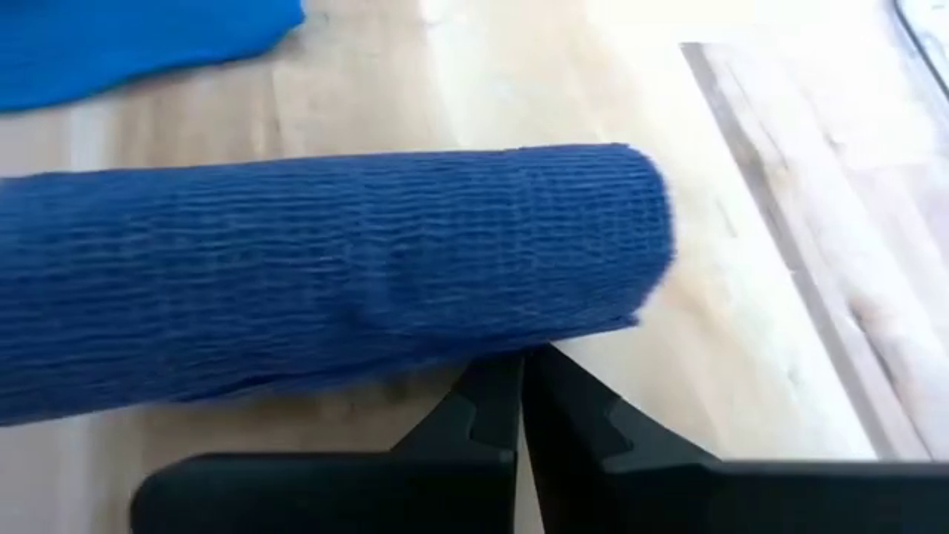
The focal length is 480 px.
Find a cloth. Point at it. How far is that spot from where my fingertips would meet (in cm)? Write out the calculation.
Where the fingertips would meet: pixel (524, 350), depth ≈ 10.9 cm
Cloth: pixel (315, 273), depth ≈ 6.8 cm
Forward = object depth − fingertip depth = 6.8 − 10.9 = -4.1 cm
Right of the fingertips ≈ -3.3 cm
Down from the fingertips ≈ -1.8 cm
Distance = √(forward² + right² + down²) = √((-4.1)² + (-3.3)² + (-1.8)²) = 5.6 cm
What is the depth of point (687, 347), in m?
0.11
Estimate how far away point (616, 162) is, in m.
0.08
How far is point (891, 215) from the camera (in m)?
0.15
